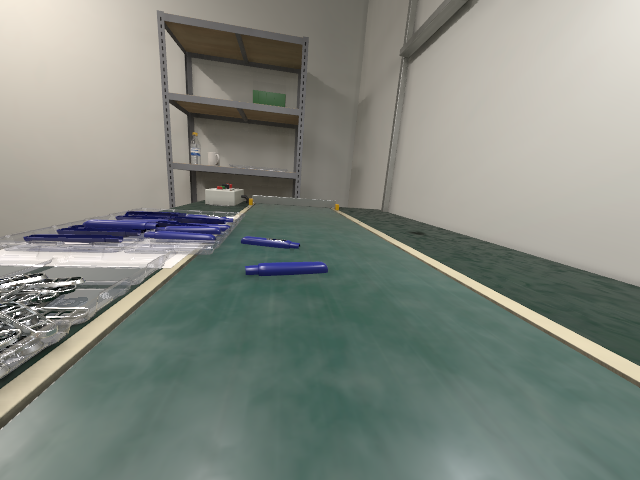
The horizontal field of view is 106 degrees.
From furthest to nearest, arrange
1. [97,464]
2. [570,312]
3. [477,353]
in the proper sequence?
[570,312], [477,353], [97,464]

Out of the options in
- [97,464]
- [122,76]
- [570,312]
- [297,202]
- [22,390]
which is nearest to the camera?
[97,464]

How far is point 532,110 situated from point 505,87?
0.447 ft

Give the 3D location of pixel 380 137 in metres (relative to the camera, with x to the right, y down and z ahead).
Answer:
(0.403, -0.683, 1.604)

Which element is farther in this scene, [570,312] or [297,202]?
[297,202]

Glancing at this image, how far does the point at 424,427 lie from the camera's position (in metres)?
0.143

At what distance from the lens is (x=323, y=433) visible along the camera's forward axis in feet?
0.443

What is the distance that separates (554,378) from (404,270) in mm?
239

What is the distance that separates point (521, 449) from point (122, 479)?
20.4cm

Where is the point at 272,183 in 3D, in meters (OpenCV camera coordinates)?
(-0.429, -0.510, 2.171)

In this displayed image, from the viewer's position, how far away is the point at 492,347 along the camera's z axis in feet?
0.735

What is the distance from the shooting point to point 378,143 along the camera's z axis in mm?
1634

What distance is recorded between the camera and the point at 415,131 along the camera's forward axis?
118.0 centimetres

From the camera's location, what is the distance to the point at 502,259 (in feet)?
1.771

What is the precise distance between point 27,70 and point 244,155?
157.2 centimetres

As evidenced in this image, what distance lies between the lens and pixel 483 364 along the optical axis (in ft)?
0.658

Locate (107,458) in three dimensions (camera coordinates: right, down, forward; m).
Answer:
(-0.102, 0.105, 0.116)

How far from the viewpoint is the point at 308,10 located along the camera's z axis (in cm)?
190.3

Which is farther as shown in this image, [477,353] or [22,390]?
[477,353]

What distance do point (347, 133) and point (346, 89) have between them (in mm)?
353

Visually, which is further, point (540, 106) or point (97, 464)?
point (540, 106)

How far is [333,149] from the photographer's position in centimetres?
218.2

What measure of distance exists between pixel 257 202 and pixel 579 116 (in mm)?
1224
